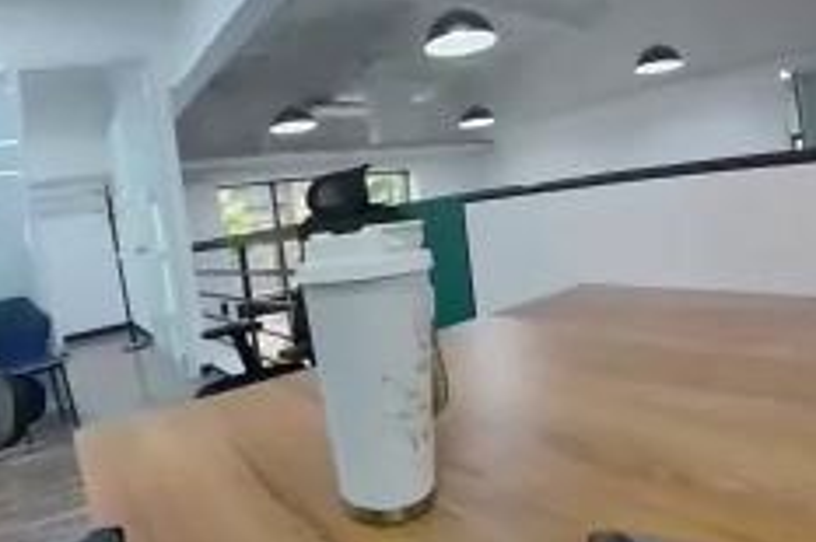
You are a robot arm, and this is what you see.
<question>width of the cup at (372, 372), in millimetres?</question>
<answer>Approximately 79 millimetres.</answer>
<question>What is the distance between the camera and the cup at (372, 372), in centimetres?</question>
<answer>Approximately 33.2 centimetres.</answer>
